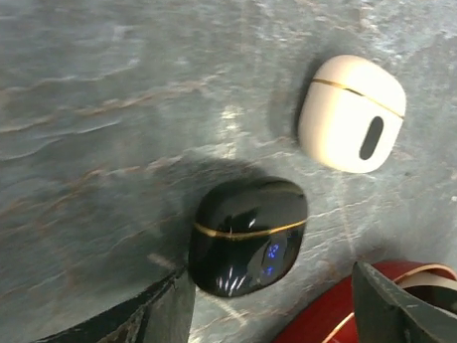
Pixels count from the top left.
Is the fingertip distance to the glossy black gold-rimmed charging case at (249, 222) shorter than 5.2 cm? Write 1 for yes and 0 for no.
1
